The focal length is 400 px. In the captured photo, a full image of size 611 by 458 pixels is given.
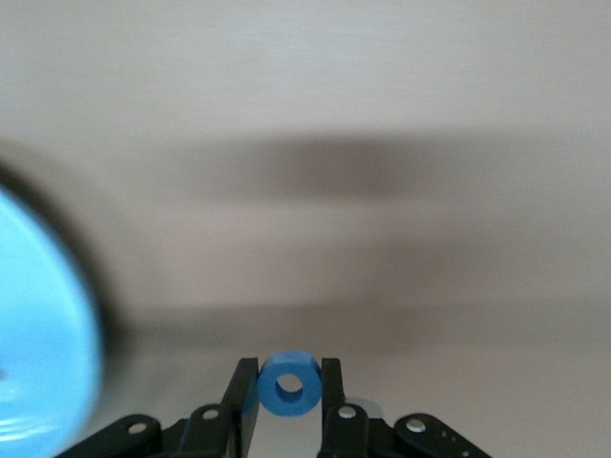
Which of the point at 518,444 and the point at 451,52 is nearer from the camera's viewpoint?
the point at 451,52

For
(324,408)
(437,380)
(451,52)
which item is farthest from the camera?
(437,380)

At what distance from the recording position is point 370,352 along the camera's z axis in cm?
22.3

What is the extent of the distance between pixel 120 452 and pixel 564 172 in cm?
20.8

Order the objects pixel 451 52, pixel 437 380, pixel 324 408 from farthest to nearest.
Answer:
pixel 437 380 > pixel 451 52 > pixel 324 408

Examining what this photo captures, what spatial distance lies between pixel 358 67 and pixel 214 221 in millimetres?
103

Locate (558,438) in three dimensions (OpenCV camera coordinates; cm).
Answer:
(14.9, 12.4, 23.1)

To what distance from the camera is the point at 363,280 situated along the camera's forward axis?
211 mm

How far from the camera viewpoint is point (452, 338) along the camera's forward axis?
217mm

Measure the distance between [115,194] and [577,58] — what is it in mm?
227

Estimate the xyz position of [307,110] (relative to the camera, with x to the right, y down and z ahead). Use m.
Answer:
(0.001, -0.056, 0.188)

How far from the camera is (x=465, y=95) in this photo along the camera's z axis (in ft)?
0.592

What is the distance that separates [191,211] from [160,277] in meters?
0.042

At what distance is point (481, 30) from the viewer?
172 mm

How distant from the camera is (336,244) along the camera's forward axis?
0.676ft

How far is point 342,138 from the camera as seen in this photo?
0.624 feet

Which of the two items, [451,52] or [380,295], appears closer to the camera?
[451,52]

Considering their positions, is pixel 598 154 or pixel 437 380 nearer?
pixel 598 154

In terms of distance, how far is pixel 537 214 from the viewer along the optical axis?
0.194m

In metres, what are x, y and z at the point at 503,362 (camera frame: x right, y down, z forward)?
(0.110, 0.074, 0.219)

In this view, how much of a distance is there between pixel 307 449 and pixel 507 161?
202mm

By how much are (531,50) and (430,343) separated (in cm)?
15.2

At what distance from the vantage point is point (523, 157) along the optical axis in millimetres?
187
